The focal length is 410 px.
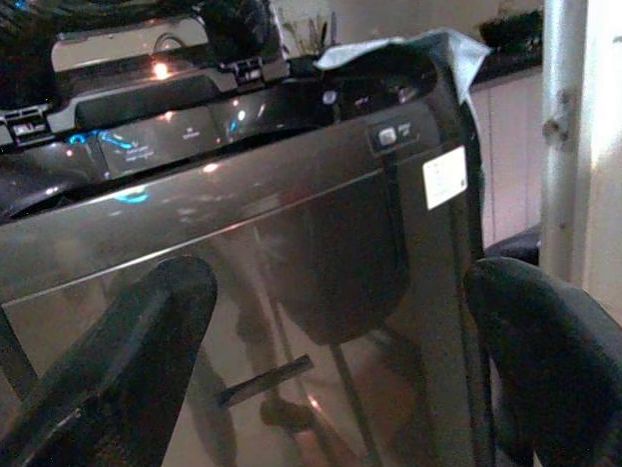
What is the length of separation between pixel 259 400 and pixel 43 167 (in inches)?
17.83

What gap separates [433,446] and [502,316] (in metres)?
0.53

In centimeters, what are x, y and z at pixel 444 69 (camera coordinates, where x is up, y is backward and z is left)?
(17.0, -41.9, -13.9)

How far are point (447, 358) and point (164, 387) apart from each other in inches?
18.80

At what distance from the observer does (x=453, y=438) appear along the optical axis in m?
0.55

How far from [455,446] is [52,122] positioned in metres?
0.72

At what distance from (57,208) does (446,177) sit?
1.113 feet

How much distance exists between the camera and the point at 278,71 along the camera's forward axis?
2.240ft

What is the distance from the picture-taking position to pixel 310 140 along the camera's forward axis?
333mm

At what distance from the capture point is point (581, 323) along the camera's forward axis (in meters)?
0.07

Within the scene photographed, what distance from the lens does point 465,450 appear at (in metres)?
0.57

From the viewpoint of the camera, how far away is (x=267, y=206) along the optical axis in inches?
12.98

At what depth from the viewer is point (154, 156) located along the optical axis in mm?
653

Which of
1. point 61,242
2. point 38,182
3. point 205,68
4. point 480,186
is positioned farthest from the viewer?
point 205,68

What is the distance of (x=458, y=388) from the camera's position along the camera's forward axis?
52.1 cm

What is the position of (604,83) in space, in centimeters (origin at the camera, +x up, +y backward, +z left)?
(14.0, -37.5, -27.3)

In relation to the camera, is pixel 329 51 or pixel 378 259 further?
pixel 329 51

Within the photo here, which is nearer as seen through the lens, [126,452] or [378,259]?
[126,452]

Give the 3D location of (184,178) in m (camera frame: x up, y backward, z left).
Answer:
(0.041, -0.301, 0.094)

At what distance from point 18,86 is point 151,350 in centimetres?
62.4

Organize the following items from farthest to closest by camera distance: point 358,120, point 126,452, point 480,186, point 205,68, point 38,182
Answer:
point 205,68 → point 38,182 → point 480,186 → point 358,120 → point 126,452

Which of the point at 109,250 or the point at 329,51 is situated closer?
the point at 109,250

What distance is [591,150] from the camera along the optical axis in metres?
0.40
